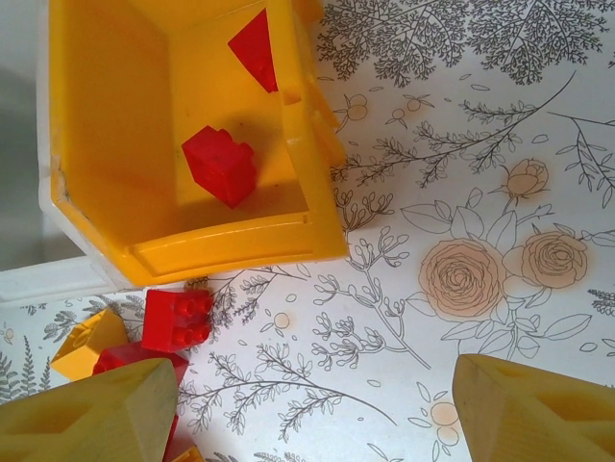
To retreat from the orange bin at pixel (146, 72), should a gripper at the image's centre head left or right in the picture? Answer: right
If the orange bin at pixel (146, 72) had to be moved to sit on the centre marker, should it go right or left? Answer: right
